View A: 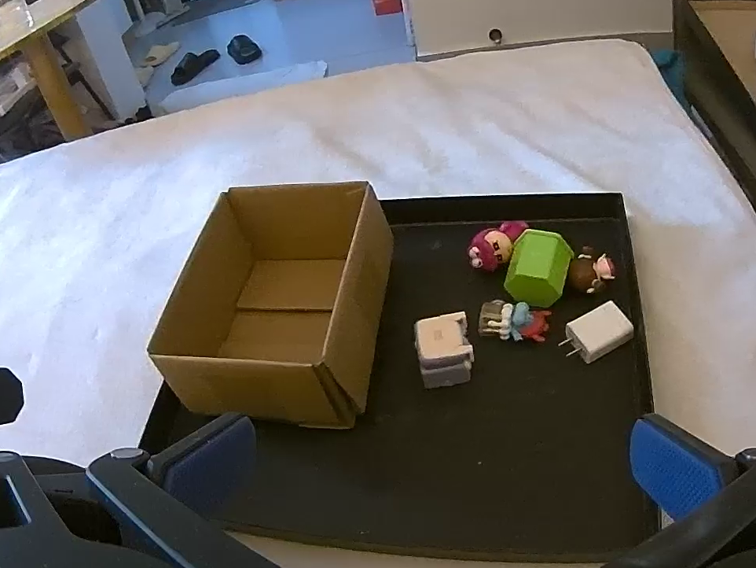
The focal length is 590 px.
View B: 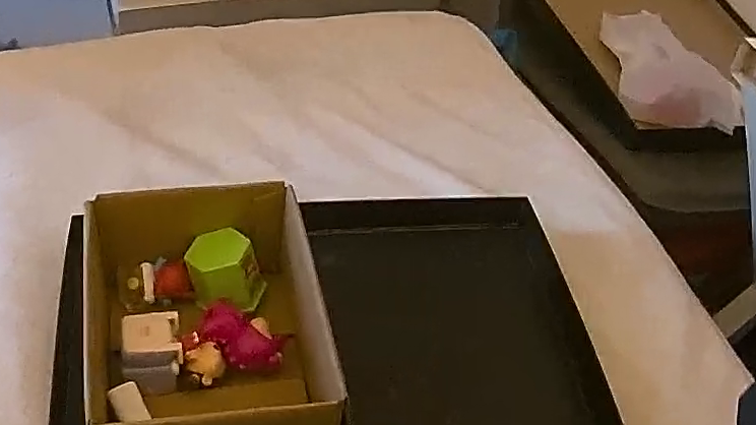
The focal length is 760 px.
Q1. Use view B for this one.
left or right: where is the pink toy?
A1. Left.

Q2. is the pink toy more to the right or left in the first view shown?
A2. Right.

